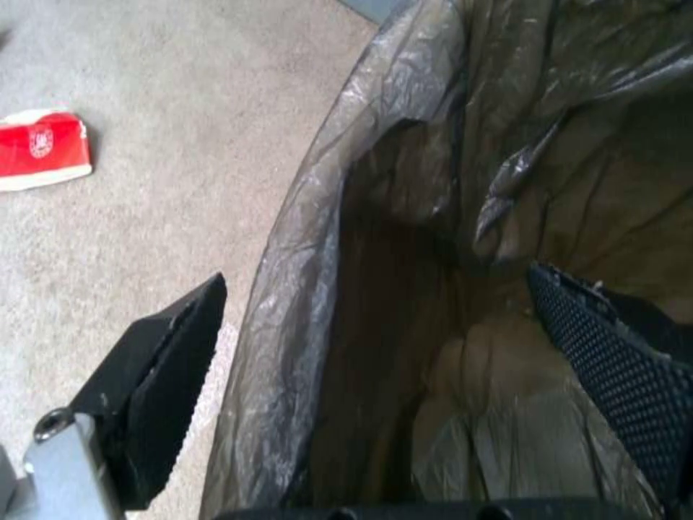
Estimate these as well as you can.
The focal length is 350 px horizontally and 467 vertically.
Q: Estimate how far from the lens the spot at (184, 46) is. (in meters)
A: The camera is separated from the spot at (184, 46) by 0.569 m.
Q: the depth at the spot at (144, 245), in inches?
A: The spot at (144, 245) lies at roughly 18.5 in from the camera.
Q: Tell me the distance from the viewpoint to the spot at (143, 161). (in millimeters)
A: Along the camera's viewing axis, the spot at (143, 161) is 509 mm out.
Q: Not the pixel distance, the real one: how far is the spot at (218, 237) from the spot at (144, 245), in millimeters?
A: The actual distance between the spot at (218, 237) and the spot at (144, 245) is close to 100 mm.
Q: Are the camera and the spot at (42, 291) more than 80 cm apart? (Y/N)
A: N
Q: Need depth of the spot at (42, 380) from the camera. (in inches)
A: Looking through the camera, the spot at (42, 380) is about 16.2 in away.
